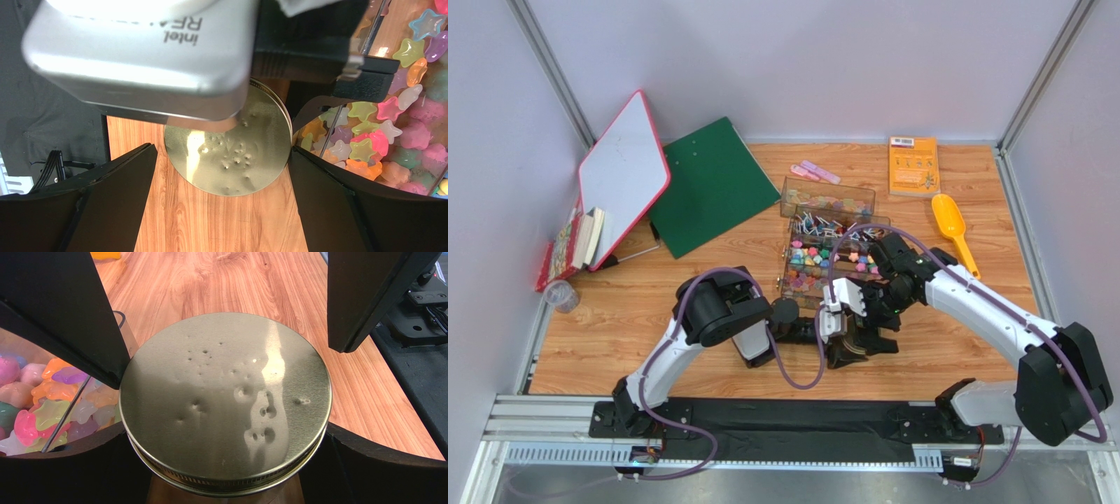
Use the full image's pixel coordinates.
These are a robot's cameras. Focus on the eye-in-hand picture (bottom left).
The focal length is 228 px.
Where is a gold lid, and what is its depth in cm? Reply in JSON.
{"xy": [226, 404], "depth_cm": 7.9}
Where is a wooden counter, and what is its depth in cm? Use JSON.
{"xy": [237, 284], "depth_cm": 25.7}
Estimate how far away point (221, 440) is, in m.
0.072
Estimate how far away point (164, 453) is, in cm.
7.0
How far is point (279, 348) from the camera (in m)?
0.095
